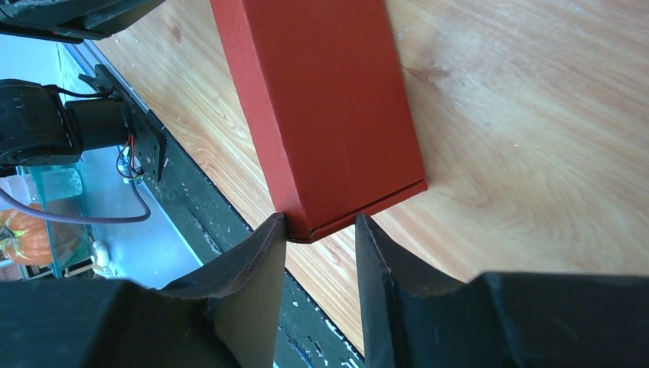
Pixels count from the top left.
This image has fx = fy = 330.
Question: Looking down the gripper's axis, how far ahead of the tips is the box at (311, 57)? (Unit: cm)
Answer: Close to 5.3 centimeters.

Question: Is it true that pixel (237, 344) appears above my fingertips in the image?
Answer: No.

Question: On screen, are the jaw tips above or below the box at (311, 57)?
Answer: In the 2D image, the jaw tips are below the box at (311, 57).

